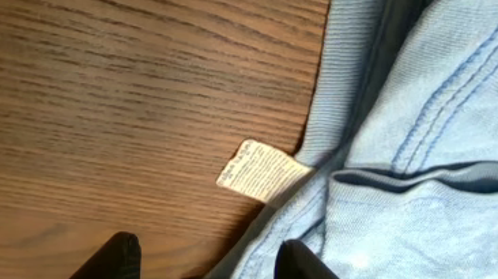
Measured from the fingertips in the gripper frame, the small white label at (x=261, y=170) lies 0.8 inches right, 1.0 inches down and 2.7 inches forward.
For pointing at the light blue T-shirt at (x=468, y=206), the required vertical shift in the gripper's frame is down.
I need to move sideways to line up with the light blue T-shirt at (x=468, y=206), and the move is 3.7 inches right.
